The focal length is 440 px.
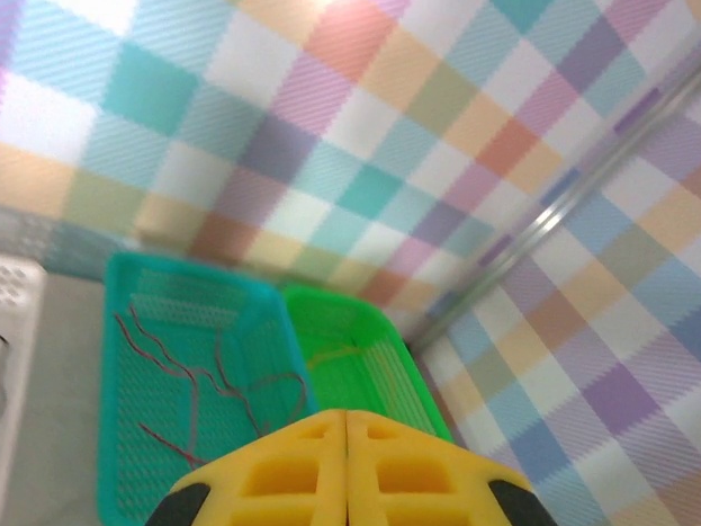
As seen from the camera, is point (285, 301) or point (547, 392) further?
point (547, 392)

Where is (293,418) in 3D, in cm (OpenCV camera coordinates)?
(-7.6, 20.6, 58.1)

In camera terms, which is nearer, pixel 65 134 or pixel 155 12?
pixel 155 12

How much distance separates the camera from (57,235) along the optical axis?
59.5 centimetres

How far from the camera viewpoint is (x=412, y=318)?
1017 millimetres

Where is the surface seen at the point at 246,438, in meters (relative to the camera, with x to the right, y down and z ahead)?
(-0.141, 0.239, 0.594)

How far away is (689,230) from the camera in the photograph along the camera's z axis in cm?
71.9

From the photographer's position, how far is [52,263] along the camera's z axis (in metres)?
0.619

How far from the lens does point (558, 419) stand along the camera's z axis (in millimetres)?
798

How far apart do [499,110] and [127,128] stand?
0.533 meters

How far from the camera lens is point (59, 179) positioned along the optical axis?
546 mm

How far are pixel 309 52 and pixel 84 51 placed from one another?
247mm

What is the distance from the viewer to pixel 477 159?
747 millimetres

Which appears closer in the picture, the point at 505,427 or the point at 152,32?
the point at 152,32

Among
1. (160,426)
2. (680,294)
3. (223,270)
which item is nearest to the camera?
(160,426)

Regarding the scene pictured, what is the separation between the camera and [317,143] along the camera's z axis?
0.630m

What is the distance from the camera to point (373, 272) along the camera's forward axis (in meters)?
0.861

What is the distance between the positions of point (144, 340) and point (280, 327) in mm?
191

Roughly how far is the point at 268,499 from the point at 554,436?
0.876 m

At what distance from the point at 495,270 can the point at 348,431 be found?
0.923 m

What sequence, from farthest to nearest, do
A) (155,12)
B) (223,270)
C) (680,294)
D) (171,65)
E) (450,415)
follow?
(450,415)
(680,294)
(223,270)
(171,65)
(155,12)

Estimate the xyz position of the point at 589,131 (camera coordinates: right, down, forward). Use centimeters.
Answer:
(42.3, -23.4, 78.6)

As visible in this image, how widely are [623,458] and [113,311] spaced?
0.786 m
